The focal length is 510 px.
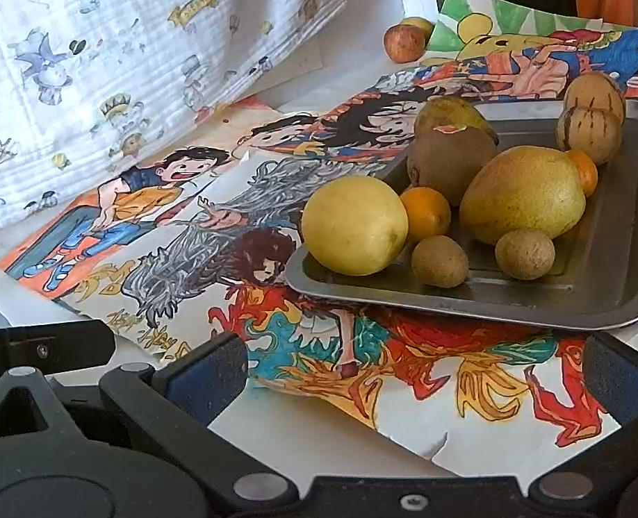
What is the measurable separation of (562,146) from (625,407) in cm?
27.2

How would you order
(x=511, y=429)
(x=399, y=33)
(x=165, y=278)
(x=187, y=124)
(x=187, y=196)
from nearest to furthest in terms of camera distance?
(x=511, y=429)
(x=165, y=278)
(x=187, y=196)
(x=187, y=124)
(x=399, y=33)

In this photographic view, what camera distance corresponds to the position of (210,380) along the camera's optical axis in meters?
0.11

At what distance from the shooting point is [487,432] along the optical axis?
0.552ft

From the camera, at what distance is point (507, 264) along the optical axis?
24.3 centimetres

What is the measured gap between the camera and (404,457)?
18.9cm

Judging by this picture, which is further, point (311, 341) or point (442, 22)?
point (442, 22)

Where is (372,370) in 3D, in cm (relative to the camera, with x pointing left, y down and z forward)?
(-2.2, 4.8, 21.8)

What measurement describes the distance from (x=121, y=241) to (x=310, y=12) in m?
0.41

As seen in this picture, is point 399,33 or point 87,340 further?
point 399,33

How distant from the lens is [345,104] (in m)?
0.60

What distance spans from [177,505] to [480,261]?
24.4 cm

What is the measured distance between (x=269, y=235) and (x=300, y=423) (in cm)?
15.5

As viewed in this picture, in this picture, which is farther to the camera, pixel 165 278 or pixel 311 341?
pixel 165 278

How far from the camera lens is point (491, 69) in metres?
0.55

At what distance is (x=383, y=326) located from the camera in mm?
255

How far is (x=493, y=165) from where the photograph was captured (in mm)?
260

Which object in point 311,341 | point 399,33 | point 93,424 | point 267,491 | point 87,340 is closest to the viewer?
point 267,491

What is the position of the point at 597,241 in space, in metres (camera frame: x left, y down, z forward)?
(-0.151, -0.008, 0.255)

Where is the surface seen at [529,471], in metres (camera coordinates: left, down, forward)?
(-0.068, 0.074, 0.156)

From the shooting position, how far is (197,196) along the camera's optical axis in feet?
1.52

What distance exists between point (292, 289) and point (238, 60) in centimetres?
39.3

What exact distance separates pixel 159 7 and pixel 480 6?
0.50m
